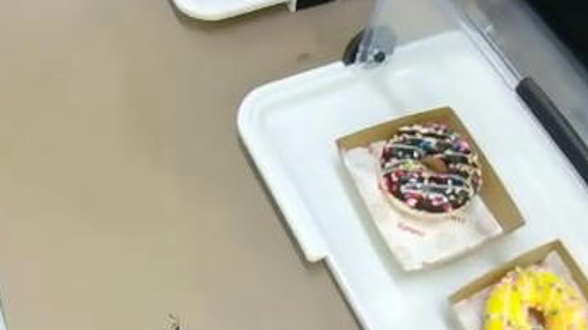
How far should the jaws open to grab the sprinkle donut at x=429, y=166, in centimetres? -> 9.2 centimetres
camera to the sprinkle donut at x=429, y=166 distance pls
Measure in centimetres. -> 55.0 centimetres
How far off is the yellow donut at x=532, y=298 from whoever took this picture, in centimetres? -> 49.8 centimetres
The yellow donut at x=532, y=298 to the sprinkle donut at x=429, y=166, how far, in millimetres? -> 148 millimetres
